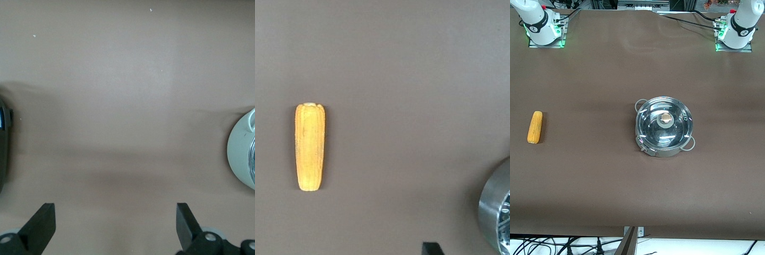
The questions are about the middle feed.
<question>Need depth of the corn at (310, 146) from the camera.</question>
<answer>Looks like 0.553 meters.</answer>
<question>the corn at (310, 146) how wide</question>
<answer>0.052 meters</answer>
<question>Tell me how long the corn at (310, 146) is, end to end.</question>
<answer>I'd put the corn at (310, 146) at 0.156 meters.</answer>
